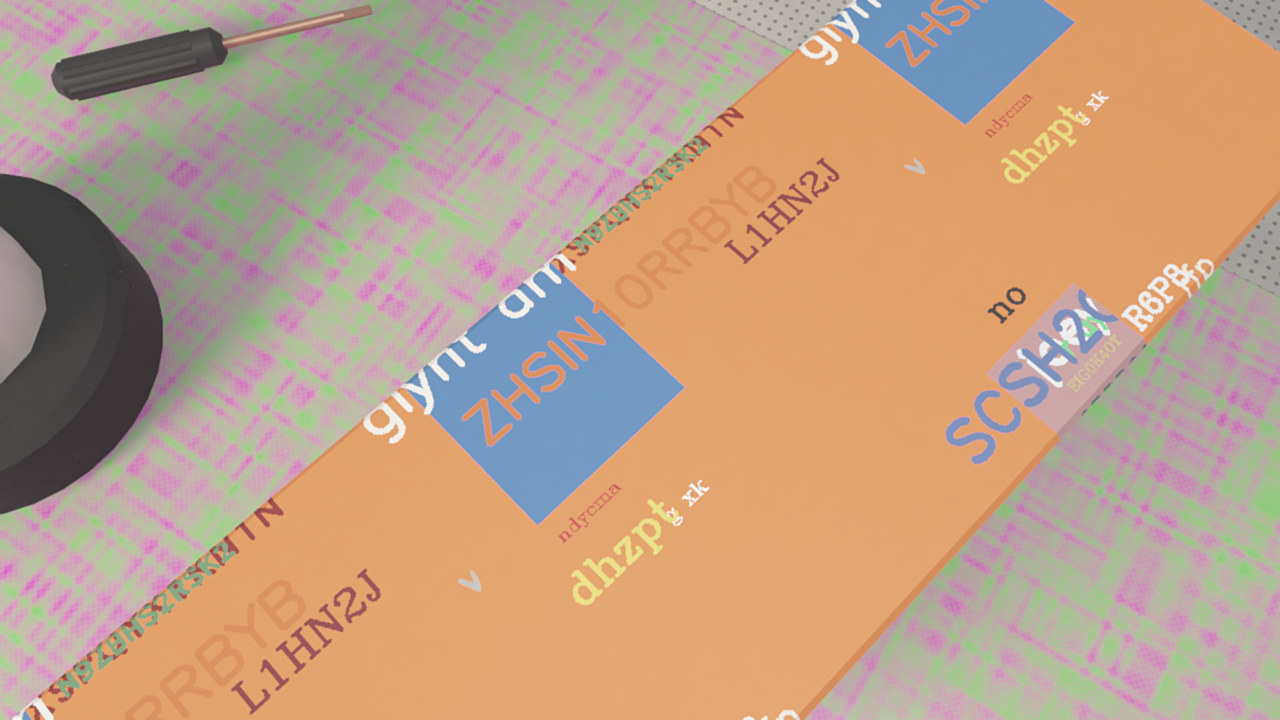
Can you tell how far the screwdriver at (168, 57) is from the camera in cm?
38.6 centimeters.

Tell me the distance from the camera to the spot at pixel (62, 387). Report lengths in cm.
31.4 centimeters.

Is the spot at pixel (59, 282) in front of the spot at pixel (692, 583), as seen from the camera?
No.

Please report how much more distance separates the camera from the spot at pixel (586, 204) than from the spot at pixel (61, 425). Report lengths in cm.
6.2 centimeters.

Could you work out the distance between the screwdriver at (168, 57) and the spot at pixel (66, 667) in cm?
20.8 centimeters.

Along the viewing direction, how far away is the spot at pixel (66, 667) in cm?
31.8 centimeters.

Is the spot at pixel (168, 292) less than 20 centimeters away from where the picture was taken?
No.

